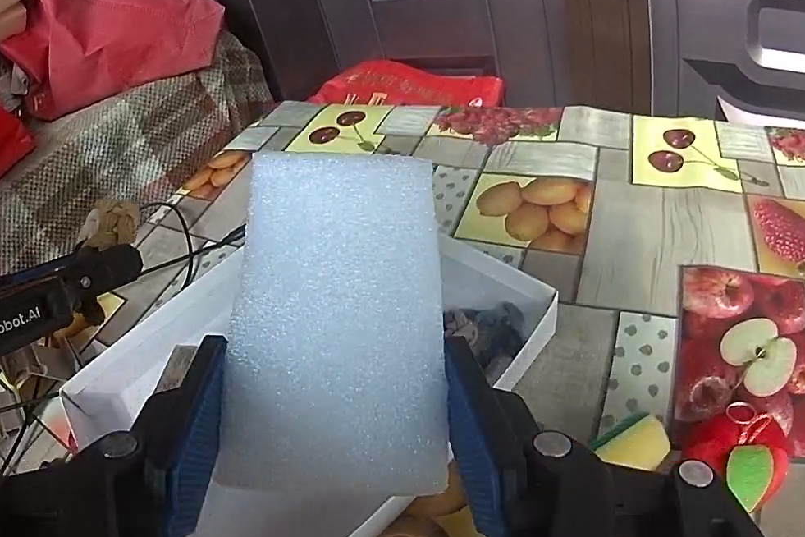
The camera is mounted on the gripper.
> What's the straight distance from the patterned cloth at (137,144) over to the white foam block at (333,399)? Reply in plain English.
Taking depth into account, the patterned cloth at (137,144) and the white foam block at (333,399) are 647 mm apart.
> The white foam block at (333,399) — how wide is it in reality? Reply in plain English.
The real-world width of the white foam block at (333,399) is close to 49 mm.
> If I'm looking through this camera, how far away is the white foam block at (333,399)? Reply in plain English.
From the viewpoint of this photo, the white foam block at (333,399) is 106 mm away.
> What's the camera's distance to the patterned cloth at (137,144)? Reply in plain English.
The camera is separated from the patterned cloth at (137,144) by 673 mm.
